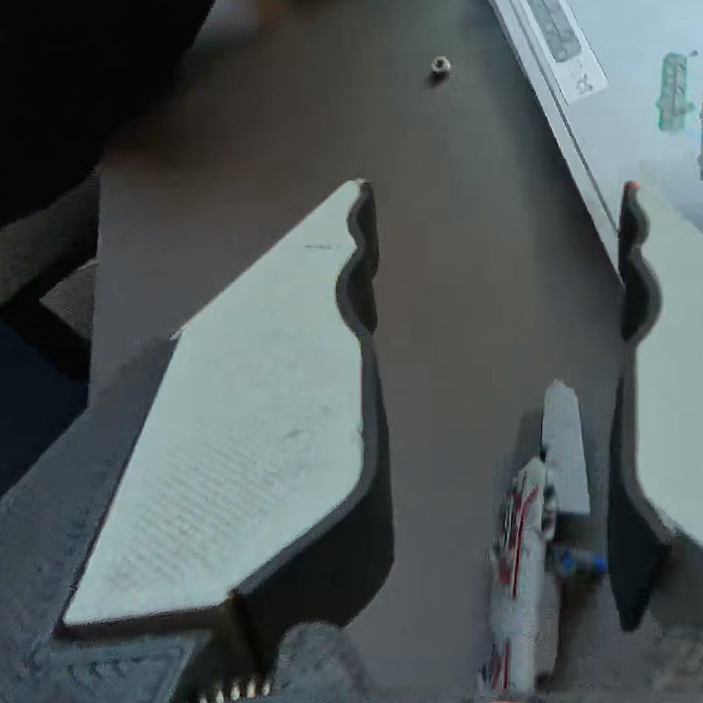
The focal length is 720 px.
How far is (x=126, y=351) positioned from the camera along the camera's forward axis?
341mm

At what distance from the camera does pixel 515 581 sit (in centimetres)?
20.2

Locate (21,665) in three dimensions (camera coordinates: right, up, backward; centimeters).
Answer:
(-2.5, -2.4, -6.9)

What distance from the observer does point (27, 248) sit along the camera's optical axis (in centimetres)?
54.9

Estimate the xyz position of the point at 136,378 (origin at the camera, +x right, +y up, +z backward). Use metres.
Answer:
(-0.024, -0.002, -0.095)

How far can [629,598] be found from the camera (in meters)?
0.076

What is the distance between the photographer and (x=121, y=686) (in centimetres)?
6.6

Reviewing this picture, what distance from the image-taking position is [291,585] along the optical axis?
72 millimetres

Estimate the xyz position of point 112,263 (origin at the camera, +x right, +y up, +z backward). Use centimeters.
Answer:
(-10.6, 4.5, -36.7)

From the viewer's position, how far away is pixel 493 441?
0.776 ft

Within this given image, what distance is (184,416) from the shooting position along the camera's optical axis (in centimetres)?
8.8

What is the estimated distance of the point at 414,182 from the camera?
0.287 meters
